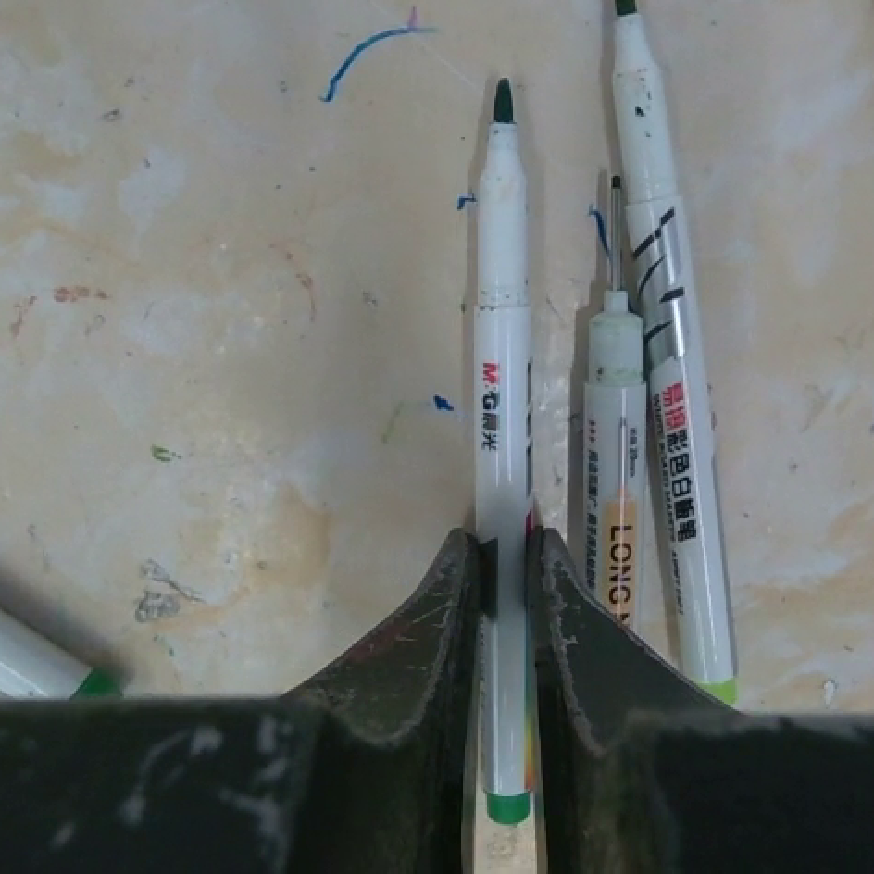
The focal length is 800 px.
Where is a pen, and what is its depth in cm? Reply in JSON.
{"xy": [500, 328], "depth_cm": 13.4}
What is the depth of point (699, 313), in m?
0.144
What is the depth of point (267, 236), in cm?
13.2
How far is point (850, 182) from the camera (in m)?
0.147
